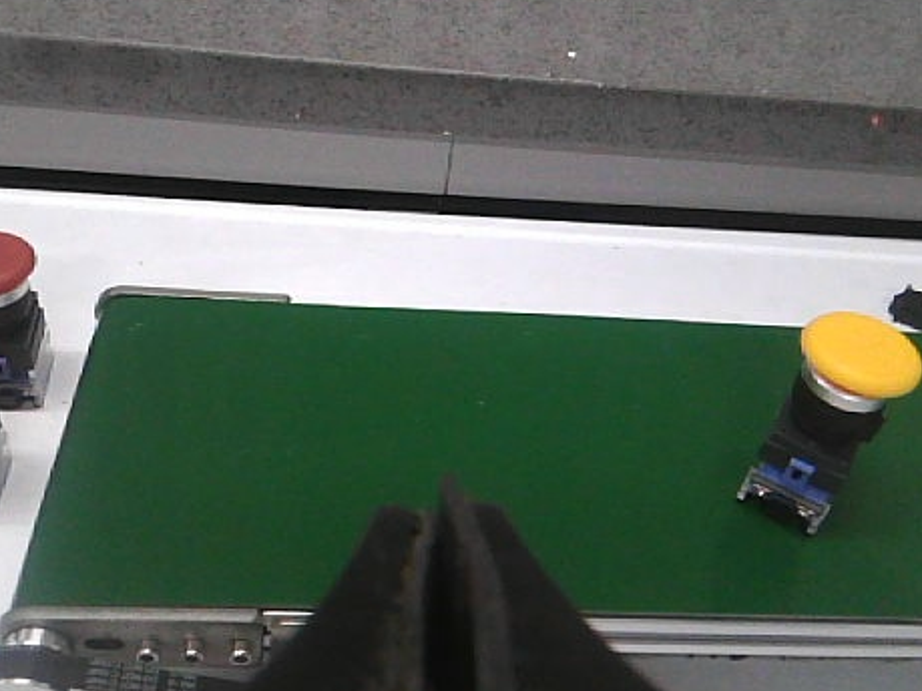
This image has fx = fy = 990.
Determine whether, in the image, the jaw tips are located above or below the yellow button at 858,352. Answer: below
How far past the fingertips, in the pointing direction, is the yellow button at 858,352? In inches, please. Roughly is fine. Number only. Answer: 8
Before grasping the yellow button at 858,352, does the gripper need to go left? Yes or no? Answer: no
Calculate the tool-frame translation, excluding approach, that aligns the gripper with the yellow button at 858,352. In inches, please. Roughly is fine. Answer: 6 to the right and 2 down
